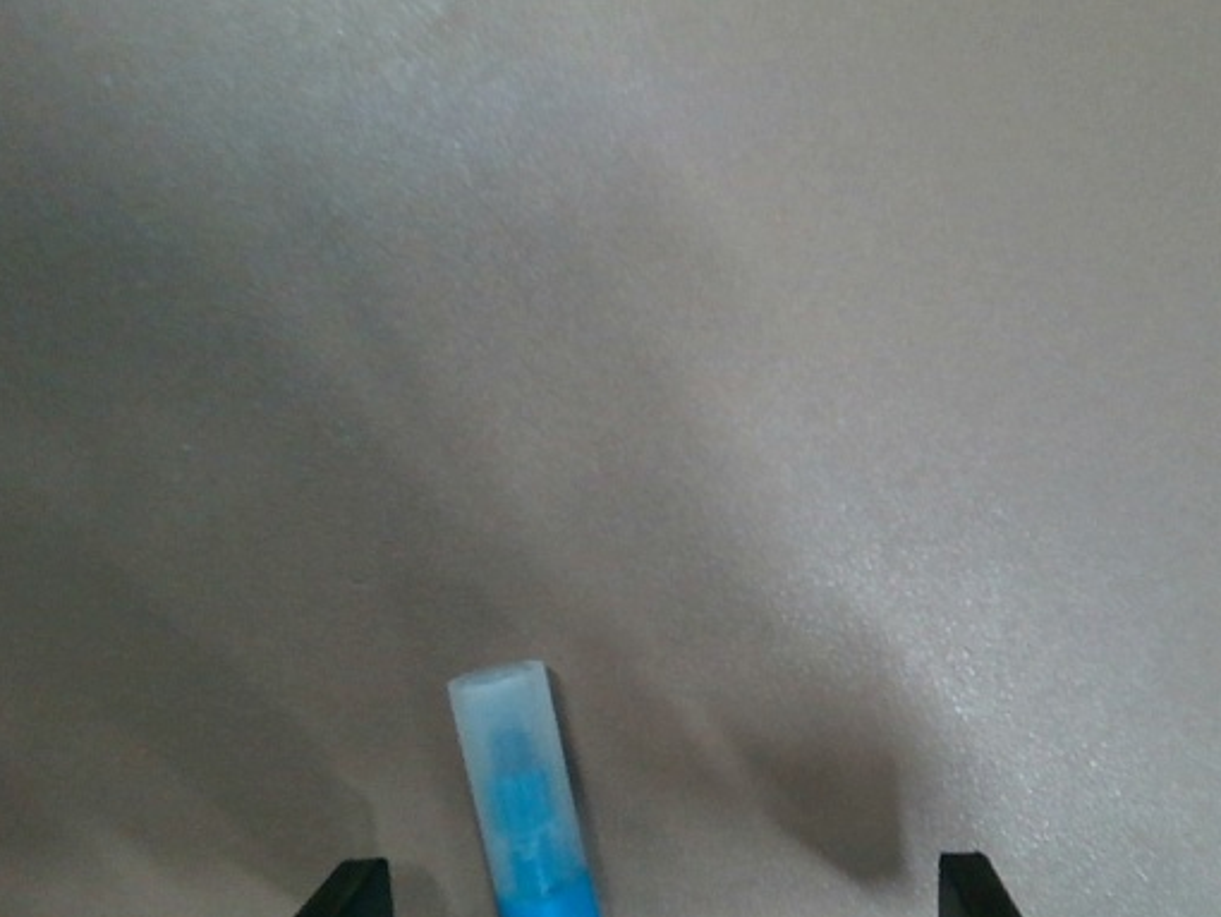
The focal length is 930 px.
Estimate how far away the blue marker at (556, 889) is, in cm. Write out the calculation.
Physical size ≈ 1.5 cm
Edge pixels: (497, 902), (593, 881)
Size in the image = √((593 - 497)² + (902 - 881)²) = 98 px
Depth = focal length · physical size / size in the image = 930 · 1.5 / 98 = 14.2 cm
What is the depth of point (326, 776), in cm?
15.0
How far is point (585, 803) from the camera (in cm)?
15.4
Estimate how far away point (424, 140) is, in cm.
14.4
